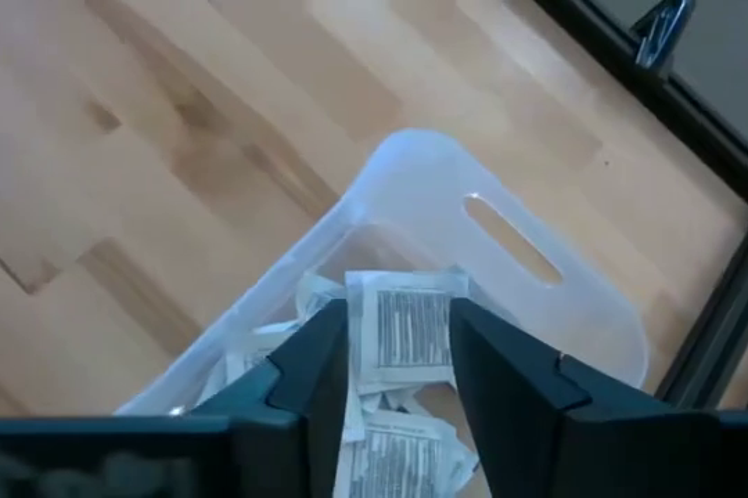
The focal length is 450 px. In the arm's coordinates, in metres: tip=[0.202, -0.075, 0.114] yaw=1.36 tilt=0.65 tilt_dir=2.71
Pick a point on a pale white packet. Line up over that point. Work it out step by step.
Pale white packet: pixel (398, 320)
Spot straight below the gripper: (344, 349)
Gap right in the picture ≈ 0.022 m
Gap up in the picture ≈ 0.013 m
Picture right, in the arm's axes = (cos(yaw), sin(yaw)) = (cos(1.36), sin(1.36)) = (0.209, 0.978)
Picture up, in the arm's axes = (-sin(yaw), cos(yaw)) = (-0.978, 0.209)
Move = gap right × picture right + gap up × picture up = 0.022 × (0.209, 0.978) + 0.013 × (-0.978, 0.209) = (-0.008, 0.024) m
New position = tip + move = (0.202, -0.075) + (-0.008, 0.024) = (0.194, -0.051) m
Distance to move = √((-0.008)² + 0.024²) = 0.025 m
Already lined up (within 0.02 m)? 0.025 ≥ 0.02, so no
